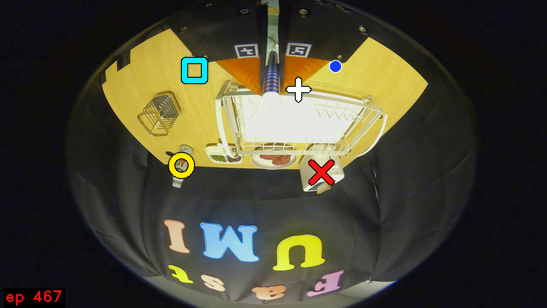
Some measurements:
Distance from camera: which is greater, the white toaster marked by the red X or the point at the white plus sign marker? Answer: white toaster marked by the red X
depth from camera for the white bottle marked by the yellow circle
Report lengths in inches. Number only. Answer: 18.7
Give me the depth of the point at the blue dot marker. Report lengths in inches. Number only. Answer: 9.4
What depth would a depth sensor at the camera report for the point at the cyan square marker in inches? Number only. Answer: 9.0
